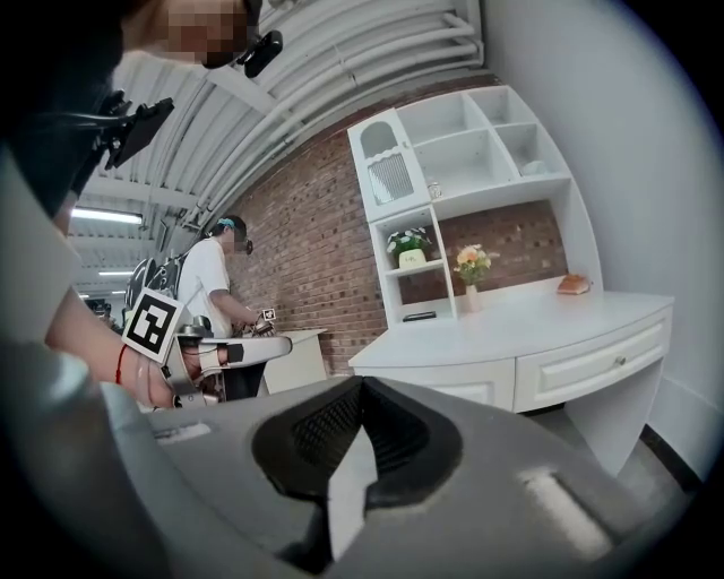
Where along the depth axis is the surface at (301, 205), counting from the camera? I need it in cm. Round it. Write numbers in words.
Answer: one hundred thirty-four centimetres
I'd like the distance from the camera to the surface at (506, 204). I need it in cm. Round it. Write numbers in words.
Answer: sixty-nine centimetres
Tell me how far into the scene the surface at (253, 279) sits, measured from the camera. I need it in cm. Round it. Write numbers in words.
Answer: one hundred sixty-five centimetres
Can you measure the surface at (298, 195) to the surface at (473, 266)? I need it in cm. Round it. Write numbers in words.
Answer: one hundred forty-eight centimetres
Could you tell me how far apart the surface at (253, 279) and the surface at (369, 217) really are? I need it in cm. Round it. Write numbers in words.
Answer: one hundred fifty-one centimetres
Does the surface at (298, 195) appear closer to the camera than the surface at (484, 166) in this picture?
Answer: no
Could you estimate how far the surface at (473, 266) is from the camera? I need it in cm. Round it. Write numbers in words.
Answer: sixty-two centimetres
